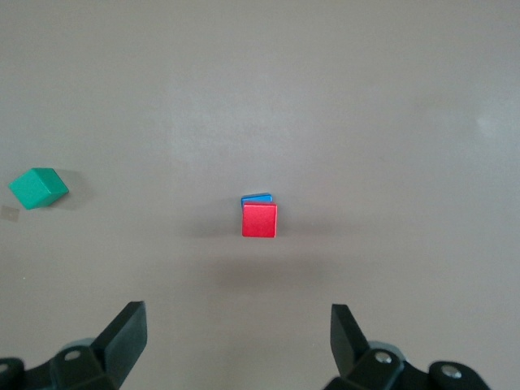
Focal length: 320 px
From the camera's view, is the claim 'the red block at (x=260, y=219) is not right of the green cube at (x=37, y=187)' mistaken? yes
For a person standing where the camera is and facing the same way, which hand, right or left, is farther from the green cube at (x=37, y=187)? right
